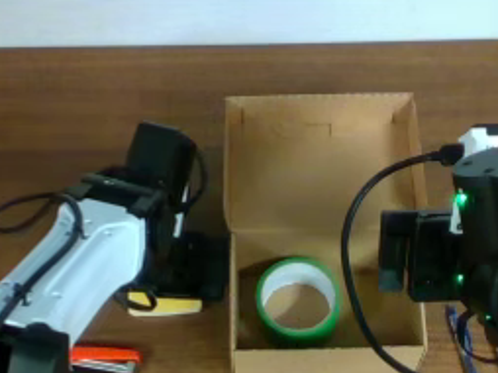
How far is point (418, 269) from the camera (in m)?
0.670
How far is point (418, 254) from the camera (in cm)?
66.6
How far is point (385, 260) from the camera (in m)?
0.686
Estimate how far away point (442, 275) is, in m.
0.675
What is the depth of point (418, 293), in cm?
67.8
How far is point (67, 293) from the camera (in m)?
0.572
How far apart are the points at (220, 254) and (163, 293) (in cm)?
7.5
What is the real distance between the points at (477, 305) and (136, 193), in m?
0.275
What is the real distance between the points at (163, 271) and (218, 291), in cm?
8.7
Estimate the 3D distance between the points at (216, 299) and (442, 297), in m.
0.279
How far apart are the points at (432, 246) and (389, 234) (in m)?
0.035
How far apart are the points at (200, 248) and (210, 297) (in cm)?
5.0
